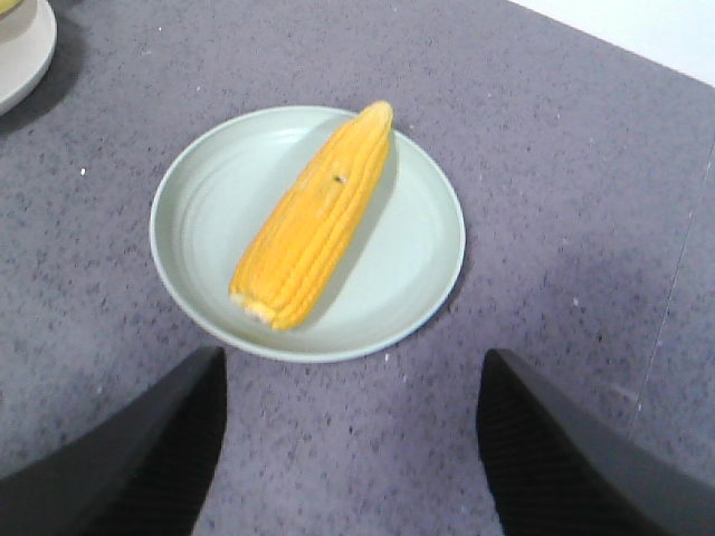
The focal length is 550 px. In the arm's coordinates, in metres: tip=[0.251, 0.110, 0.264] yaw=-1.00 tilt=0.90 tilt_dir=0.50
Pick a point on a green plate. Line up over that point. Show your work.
Green plate: pixel (413, 246)
Going straight down, the gripper lands at: (317, 482)
Offset right in the picture ~ 0.055 m
Offset up in the picture ~ 0.141 m
Picture right, in the arm's axes = (cos(yaw), sin(yaw)) = (cos(-1.00), sin(-1.00)) = (0.540, -0.841)
Picture up, in the arm's axes = (-sin(yaw), cos(yaw)) = (0.841, 0.540)
Move = offset right * picture right + offset up * picture up = 0.055 * (0.540, -0.841) + 0.141 * (0.841, 0.540) = (0.148, 0.030) m
Target = tip + move = (0.251, 0.110) + (0.148, 0.030) = (0.399, 0.140) m
Length of the move = sqrt(0.148**2 + 0.030**2) = 0.151 m
Lined up to begin with (within 0.02 m)? 0.151 >= 0.02, so no
